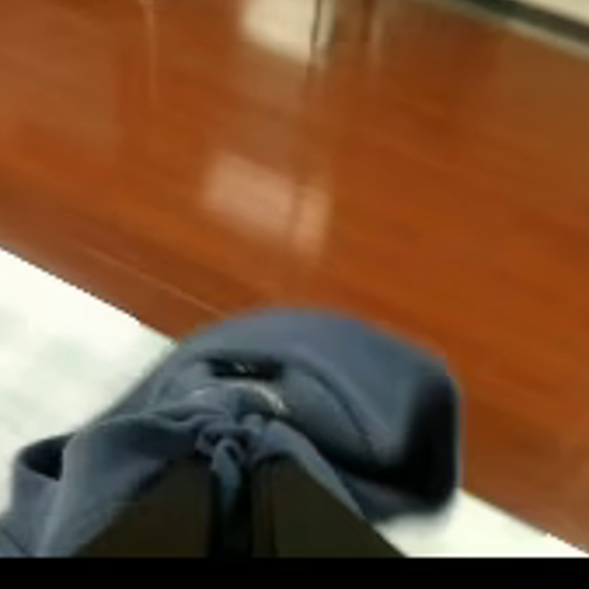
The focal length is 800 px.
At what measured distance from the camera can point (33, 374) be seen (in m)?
0.770

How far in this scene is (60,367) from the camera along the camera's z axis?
2.553ft

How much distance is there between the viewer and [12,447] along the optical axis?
2.360ft

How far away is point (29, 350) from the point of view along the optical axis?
78.7 cm

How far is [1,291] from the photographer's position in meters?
0.829

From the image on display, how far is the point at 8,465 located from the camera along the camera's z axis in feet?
2.323

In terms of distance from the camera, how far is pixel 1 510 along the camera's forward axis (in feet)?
2.234

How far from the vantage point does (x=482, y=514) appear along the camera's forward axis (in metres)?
0.731
